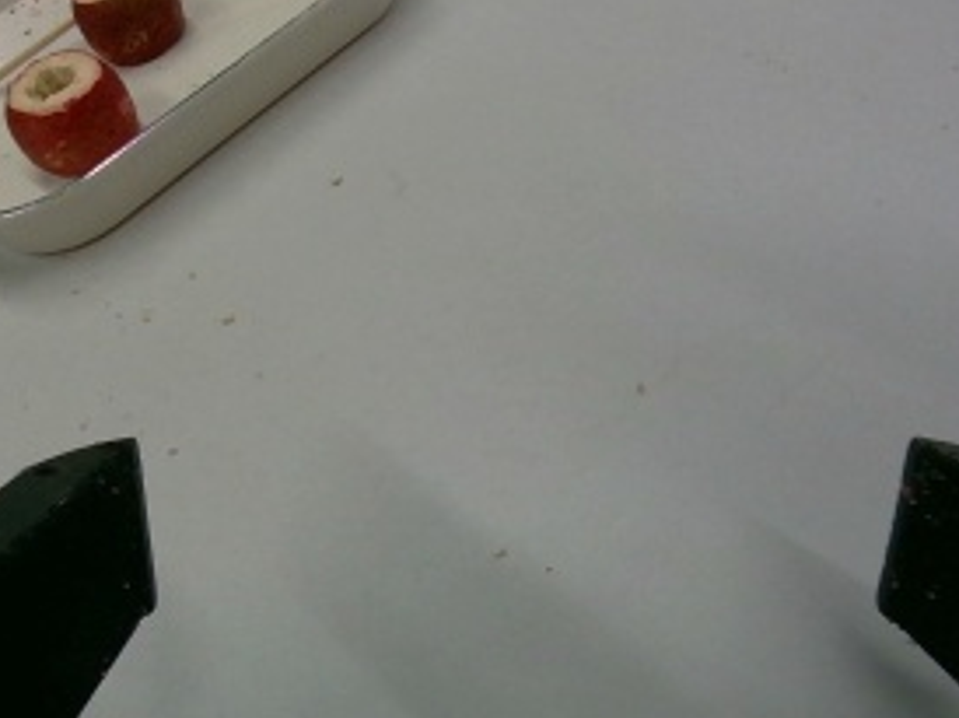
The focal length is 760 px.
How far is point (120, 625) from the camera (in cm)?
8.3
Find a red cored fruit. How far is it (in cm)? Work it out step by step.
Pixel: (71, 106)
Edge pixels: (20, 146), (116, 76)
Apparent size = sqrt((116 - 20)**2 + (146 - 76)**2) = 119 px
Actual size ~ 2.9 cm
Depth = focal length * actual size / apparent size = 760 * 2.9 / 119 = 18.5 cm
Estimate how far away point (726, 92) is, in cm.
17.1
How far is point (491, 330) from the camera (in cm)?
14.7
